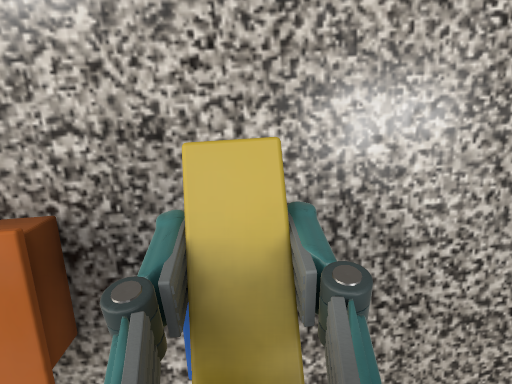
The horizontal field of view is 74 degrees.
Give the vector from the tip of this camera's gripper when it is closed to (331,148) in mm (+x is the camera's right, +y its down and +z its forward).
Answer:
(64, -56, 126)

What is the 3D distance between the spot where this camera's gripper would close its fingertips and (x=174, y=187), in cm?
13.7

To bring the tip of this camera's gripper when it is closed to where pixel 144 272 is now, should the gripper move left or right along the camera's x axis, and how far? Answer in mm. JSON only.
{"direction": "left", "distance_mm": 28}

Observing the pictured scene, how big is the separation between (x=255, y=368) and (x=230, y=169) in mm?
69

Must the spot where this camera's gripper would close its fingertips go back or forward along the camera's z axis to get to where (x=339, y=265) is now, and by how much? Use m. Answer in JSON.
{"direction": "back", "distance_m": 0.030}

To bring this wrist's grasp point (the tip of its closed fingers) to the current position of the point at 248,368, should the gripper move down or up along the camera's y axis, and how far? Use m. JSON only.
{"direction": "down", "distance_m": 0.036}

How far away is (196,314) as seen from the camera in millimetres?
117

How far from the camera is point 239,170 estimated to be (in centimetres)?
12.7

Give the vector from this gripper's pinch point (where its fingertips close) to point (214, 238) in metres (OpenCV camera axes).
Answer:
(-0.008, -0.006, -0.012)

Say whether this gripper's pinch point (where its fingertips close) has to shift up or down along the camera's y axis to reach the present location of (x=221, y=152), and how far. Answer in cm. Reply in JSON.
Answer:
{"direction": "up", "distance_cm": 3.8}

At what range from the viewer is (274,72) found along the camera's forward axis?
0.807 ft

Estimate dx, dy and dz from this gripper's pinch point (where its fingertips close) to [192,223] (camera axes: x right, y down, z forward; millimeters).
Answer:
(-16, -12, -11)

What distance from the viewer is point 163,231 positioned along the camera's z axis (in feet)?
0.413

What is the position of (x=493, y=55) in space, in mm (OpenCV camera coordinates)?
(177, -102, 255)

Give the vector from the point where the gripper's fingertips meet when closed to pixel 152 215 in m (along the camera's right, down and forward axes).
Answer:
(-0.072, -0.005, 0.126)

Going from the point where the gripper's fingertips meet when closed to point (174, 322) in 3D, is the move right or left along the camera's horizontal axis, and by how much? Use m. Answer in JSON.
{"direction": "left", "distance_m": 0.019}

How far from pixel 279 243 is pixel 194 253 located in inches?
1.20

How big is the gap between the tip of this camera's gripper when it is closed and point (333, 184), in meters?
0.151

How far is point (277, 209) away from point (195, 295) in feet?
0.137

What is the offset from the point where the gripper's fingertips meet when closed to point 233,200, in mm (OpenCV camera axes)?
(-2, -20, -9)
